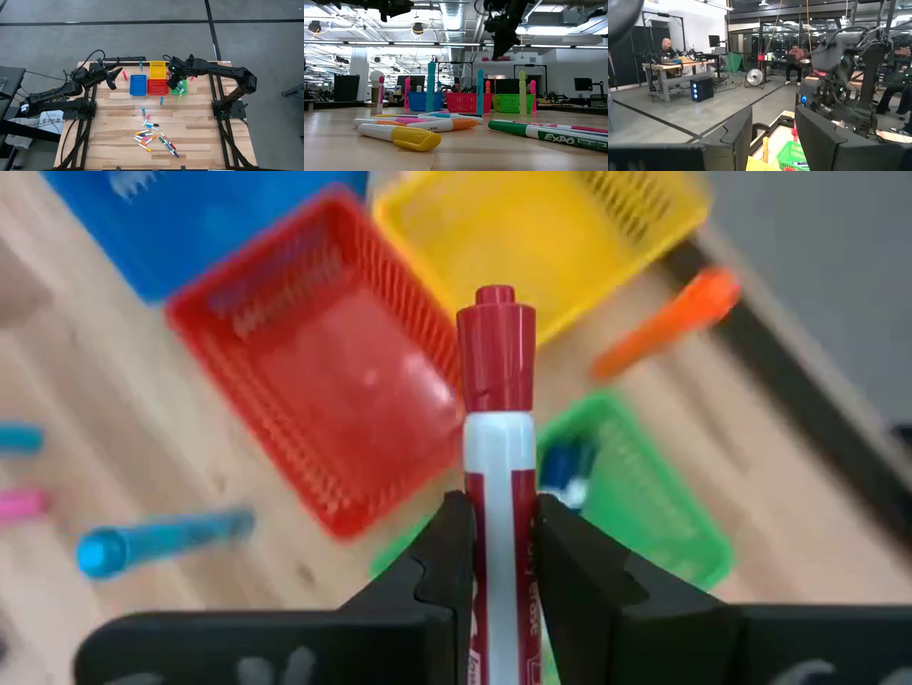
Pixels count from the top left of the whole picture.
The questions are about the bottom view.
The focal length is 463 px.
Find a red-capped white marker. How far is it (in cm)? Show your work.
Location: (494, 470)
Endpoints: (466, 485), (535, 484)
Size in pixels = sqrt((535 - 466)^2 + (485 - 484)^2) = 69 px
Actual size ≈ 1.4 cm
Depth = focal length * actual size / size in pixels = 463 * 1.4 / 69 = 9.4 cm
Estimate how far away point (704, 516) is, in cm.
23.0
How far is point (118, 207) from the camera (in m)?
0.272
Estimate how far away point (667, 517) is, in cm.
25.4
